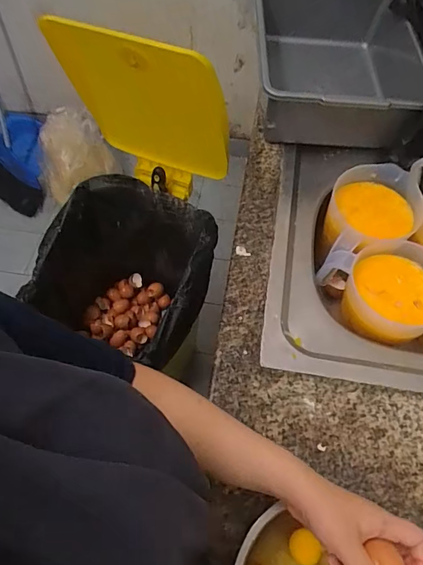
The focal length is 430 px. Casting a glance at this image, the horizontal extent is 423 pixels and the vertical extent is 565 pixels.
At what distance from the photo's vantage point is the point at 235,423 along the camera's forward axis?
421mm

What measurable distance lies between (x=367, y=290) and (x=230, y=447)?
37.4 cm

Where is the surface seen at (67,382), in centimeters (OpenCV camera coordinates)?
(-8.7, 6.0, 25.7)

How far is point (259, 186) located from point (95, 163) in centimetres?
96.6

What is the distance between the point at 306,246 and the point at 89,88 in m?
0.506

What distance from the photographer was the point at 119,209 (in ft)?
3.320

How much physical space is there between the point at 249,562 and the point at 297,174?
595mm

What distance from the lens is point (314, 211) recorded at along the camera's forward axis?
74.7 centimetres

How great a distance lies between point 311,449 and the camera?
54.0 cm

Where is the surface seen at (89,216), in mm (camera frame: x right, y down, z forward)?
(-293, -158, 1022)

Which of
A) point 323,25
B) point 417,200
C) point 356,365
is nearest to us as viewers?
point 356,365

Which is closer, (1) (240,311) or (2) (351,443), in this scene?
(2) (351,443)

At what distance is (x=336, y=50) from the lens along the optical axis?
999 mm

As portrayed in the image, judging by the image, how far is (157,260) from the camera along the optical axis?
44.51 inches

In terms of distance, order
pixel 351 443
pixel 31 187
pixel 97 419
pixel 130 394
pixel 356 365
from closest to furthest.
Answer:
pixel 97 419 → pixel 130 394 → pixel 351 443 → pixel 356 365 → pixel 31 187

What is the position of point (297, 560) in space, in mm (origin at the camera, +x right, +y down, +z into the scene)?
(93, 303, 464)

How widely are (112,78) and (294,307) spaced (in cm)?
51.4

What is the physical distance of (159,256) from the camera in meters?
1.113

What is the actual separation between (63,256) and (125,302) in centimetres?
22.8

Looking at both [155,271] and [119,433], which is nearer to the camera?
[119,433]

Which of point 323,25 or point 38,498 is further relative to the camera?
point 323,25

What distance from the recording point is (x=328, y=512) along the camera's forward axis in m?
0.366

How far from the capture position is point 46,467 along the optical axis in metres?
0.228
